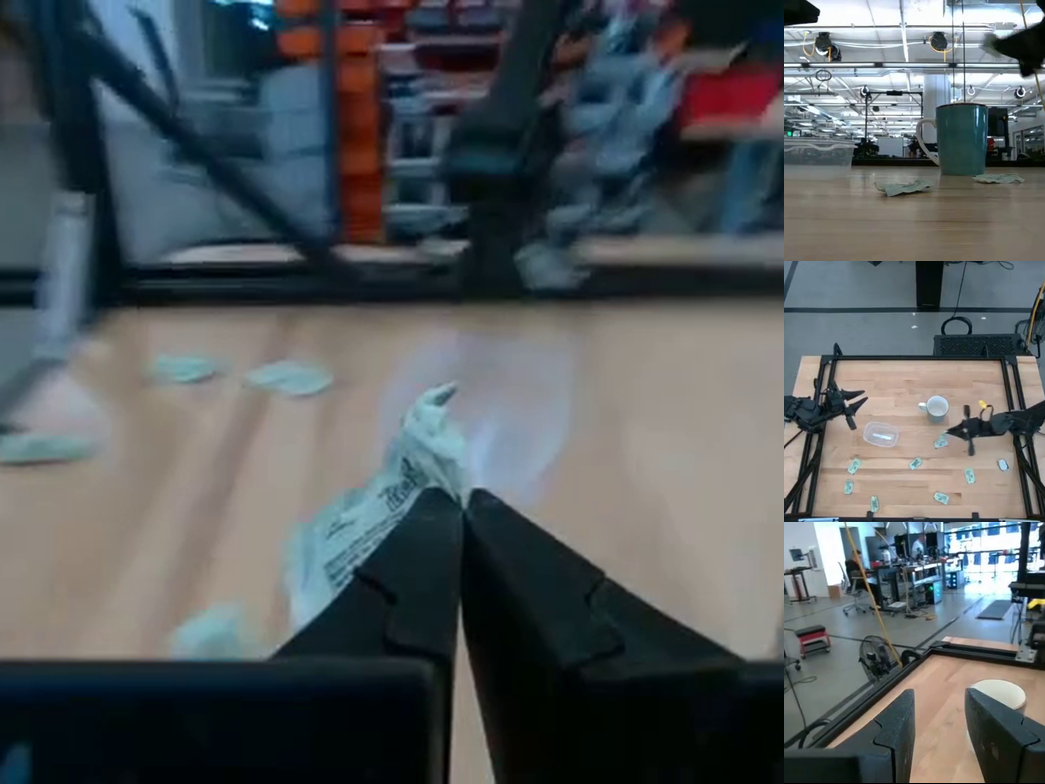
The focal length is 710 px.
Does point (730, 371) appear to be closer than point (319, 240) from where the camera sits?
Yes

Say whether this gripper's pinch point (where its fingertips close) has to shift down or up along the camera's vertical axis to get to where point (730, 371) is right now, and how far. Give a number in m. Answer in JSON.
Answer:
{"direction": "up", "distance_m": 0.035}

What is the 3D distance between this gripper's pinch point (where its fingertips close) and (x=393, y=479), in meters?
0.016

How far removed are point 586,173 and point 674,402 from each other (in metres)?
1.805

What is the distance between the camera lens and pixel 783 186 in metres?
3.646

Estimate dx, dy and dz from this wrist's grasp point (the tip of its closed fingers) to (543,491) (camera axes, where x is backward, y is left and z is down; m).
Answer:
(-0.292, -0.077, 0.038)

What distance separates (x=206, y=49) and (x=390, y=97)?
219.4 centimetres

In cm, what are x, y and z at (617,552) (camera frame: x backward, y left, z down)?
(-35.7, -11.5, 8.2)

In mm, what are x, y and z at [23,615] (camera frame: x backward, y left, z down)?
(-323, 172, 104)

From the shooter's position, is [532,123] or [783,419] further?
[532,123]

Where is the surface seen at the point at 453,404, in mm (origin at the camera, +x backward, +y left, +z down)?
(-491, -43, 8)

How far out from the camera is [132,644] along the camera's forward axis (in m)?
0.309

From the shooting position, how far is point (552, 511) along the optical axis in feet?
1.265

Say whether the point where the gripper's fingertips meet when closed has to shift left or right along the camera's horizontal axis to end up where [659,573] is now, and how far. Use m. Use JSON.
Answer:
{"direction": "right", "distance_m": 0.121}

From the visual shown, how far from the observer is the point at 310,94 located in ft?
8.017

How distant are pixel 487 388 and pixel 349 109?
6.733 feet

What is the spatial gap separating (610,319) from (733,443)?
20.2cm

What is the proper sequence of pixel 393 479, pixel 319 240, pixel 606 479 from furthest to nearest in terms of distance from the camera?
pixel 319 240, pixel 606 479, pixel 393 479

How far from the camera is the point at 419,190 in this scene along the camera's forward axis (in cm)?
238.2

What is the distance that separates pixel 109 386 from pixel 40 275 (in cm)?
24.5

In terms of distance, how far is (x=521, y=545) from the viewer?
0.272 ft

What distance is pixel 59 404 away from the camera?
19.61 inches

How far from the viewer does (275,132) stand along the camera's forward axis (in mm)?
2625

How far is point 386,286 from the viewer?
64.6 cm

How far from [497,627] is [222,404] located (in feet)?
1.433

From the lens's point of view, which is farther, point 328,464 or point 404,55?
point 404,55

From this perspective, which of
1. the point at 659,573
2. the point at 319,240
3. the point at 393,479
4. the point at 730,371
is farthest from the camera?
the point at 319,240
